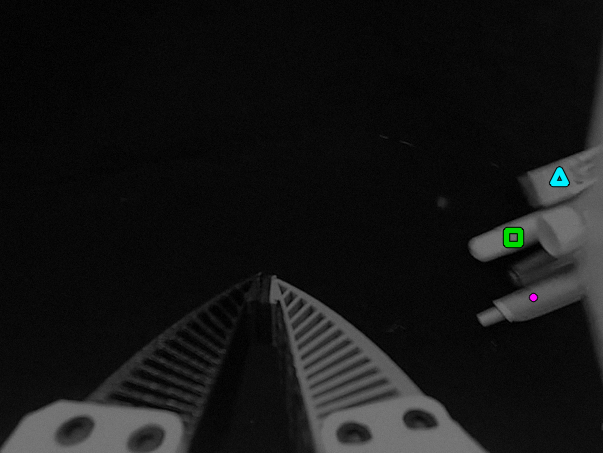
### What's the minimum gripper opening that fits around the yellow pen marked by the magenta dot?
The yellow pen marked by the magenta dot is approximately 1.5 cm in width.

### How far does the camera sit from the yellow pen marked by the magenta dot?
From where the picture was taken, the yellow pen marked by the magenta dot is about 20.5 cm away.

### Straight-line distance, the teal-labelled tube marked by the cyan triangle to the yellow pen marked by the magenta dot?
The yellow pen marked by the magenta dot lies at a distance from the teal-labelled tube marked by the cyan triangle of about 6.0 cm.

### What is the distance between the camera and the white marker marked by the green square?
Along the camera's viewing axis, the white marker marked by the green square is 20.9 cm out.

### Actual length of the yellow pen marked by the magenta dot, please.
Judging from the image, the yellow pen marked by the magenta dot is about 4.9 cm long.

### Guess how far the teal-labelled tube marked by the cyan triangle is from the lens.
The scene depth at the teal-labelled tube marked by the cyan triangle is 20.7 cm.

